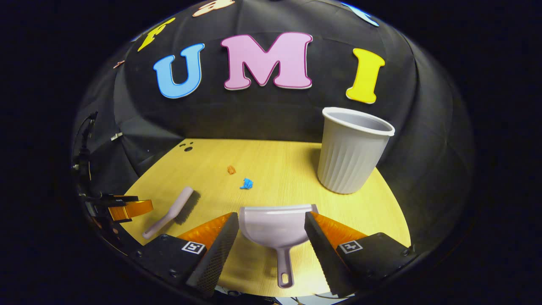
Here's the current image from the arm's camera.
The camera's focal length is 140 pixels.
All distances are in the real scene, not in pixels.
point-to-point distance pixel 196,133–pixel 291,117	535 mm.
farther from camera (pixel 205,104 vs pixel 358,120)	Pixel 205,104.
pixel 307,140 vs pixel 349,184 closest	Pixel 349,184.
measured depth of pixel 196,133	686 mm.
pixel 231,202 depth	371 mm.
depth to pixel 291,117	604 mm.
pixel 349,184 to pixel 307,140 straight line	380 mm.
